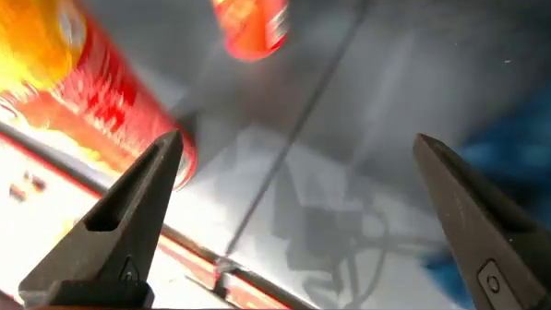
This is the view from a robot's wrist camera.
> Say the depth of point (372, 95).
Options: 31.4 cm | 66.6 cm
31.4 cm
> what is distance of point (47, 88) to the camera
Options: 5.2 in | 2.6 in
5.2 in
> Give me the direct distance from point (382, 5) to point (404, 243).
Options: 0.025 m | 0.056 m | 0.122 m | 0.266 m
0.266 m
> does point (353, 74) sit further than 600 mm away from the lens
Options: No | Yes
No
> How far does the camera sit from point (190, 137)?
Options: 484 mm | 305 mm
305 mm
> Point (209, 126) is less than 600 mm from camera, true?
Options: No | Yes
Yes
